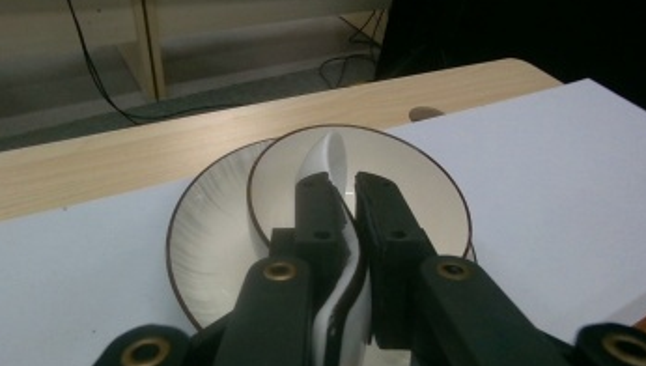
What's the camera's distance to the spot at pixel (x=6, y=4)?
Roughly 986 millimeters
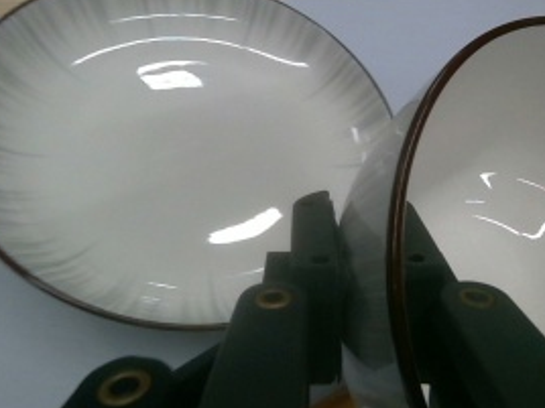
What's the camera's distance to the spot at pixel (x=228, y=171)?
Roughly 208 millimeters
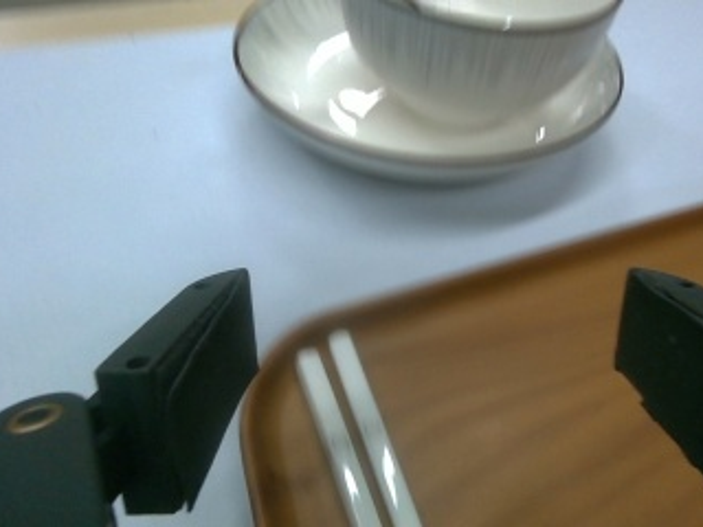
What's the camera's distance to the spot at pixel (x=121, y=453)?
Roughly 65 millimeters
